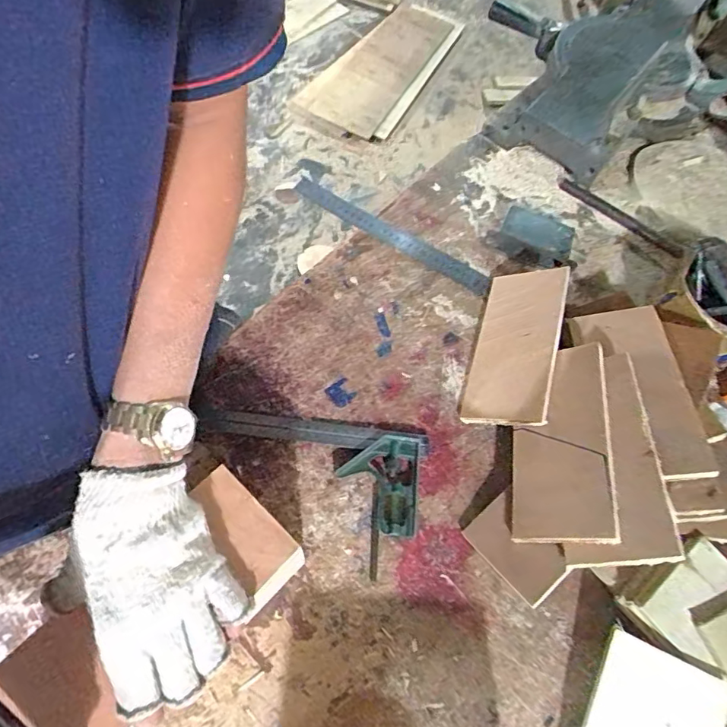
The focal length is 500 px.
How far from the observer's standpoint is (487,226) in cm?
67.0

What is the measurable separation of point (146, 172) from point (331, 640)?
0.39 m

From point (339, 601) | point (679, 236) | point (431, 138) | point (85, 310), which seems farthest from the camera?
point (431, 138)

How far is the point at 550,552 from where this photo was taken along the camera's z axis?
1.408ft

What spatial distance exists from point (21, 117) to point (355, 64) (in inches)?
77.84

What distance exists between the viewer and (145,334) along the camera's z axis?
32.1 cm

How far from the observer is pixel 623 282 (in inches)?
23.72

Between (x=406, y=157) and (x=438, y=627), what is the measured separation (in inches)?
61.78

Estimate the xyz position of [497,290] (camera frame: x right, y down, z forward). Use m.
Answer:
(0.161, -0.088, 0.599)

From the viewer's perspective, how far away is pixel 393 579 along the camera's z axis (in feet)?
1.51

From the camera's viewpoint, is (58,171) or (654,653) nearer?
(58,171)

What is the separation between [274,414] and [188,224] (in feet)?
0.80

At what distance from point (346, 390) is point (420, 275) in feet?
0.60

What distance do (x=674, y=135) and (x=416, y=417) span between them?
2.299ft

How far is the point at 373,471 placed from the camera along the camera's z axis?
498mm

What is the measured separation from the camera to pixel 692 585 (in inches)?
16.83

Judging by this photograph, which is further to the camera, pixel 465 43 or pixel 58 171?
pixel 465 43

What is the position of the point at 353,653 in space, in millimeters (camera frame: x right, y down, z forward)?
(-8, 250, 432)

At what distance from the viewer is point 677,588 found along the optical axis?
16.92 inches

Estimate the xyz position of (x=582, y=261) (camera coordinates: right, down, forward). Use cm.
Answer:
(27.9, -13.0, 63.9)

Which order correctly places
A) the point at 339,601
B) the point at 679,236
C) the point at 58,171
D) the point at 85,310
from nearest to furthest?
the point at 58,171, the point at 85,310, the point at 339,601, the point at 679,236

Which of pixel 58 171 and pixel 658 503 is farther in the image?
pixel 658 503

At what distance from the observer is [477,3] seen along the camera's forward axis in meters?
2.21
